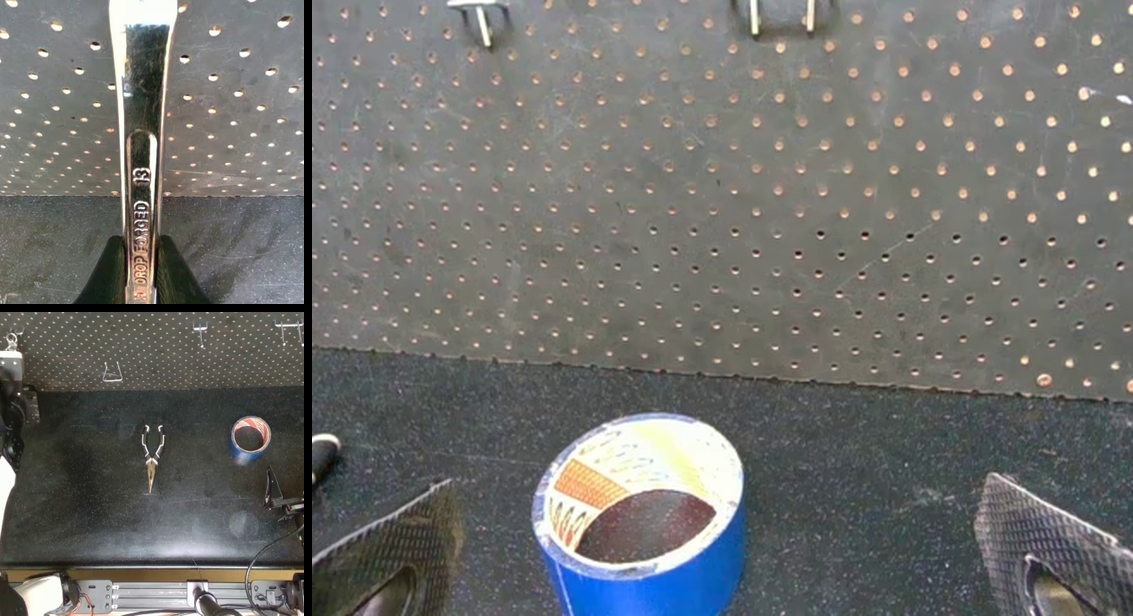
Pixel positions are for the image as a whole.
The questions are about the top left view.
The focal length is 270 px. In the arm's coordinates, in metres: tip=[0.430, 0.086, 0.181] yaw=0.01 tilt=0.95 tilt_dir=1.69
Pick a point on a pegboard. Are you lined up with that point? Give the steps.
Pegboard: pixel (291, 101)
Spot straight below the gripper: (170, 279)
Offset right in the picture ≈ 0.075 m
Offset up in the picture ≈ 0.080 m
Picture right, in the arm's axes = (cos(yaw), sin(yaw)) = (cos(0.01), sin(0.01)) = (1.000, 0.010)
Picture up, in the arm's axes = (-sin(yaw), cos(yaw)) = (-0.010, 1.000)
Move = offset right × picture right + offset up × picture up = 0.075 × (1.000, 0.010) + 0.080 × (-0.010, 1.000) = (0.074, 0.081) m
Goal = tip + move = (0.430, 0.086) + (0.074, 0.081) = (0.504, 0.167) m
Length of the move = √(0.074² + 0.081²) = 0.110 m
Lined up (within 0.02 m)? 0.110 ≥ 0.02, so no
